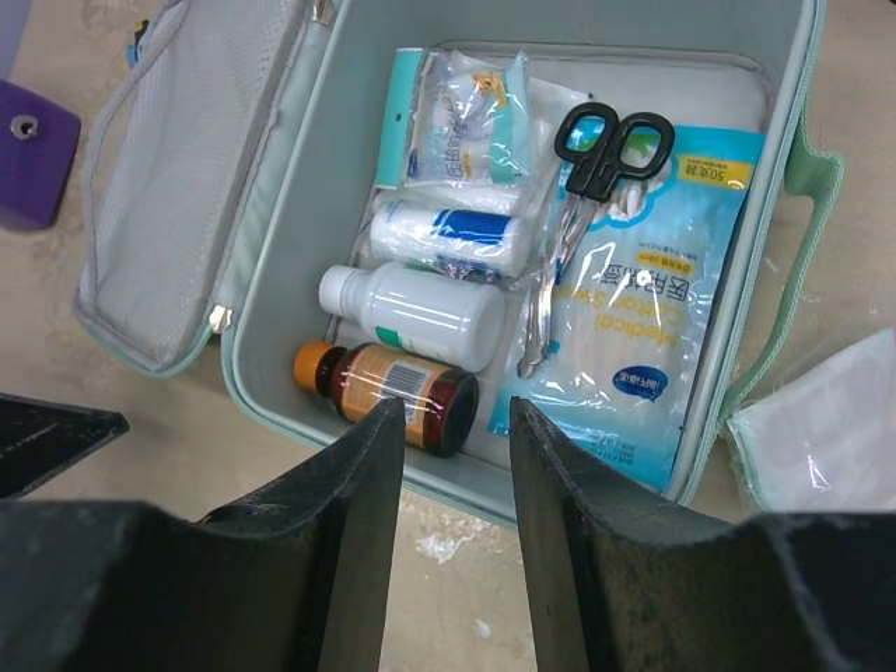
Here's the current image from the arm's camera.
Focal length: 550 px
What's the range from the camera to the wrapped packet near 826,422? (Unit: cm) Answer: 20.8 cm
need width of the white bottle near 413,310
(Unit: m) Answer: 0.039 m
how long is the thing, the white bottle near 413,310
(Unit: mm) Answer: 104 mm
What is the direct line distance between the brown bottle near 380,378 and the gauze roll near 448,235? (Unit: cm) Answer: 8.0 cm
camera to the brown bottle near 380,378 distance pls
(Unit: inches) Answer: 10.9 in
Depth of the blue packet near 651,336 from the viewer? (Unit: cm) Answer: 25.7 cm
